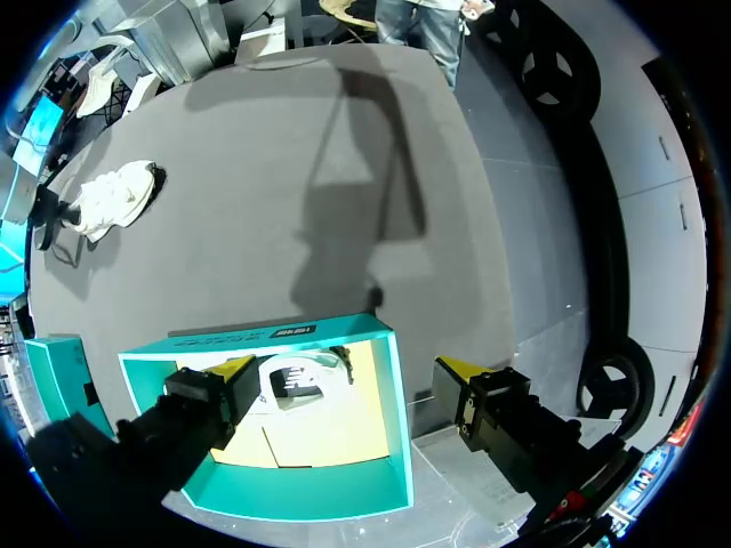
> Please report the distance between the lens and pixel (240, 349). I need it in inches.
Close to 8.6 in.
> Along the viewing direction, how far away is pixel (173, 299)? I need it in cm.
Approximately 33.7 cm.
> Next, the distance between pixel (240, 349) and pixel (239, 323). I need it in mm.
Roughly 148 mm.
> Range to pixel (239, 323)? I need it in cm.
It's 34.9 cm away.
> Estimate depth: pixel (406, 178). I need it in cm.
38.9 cm, roughly.
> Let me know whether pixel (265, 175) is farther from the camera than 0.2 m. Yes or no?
Yes
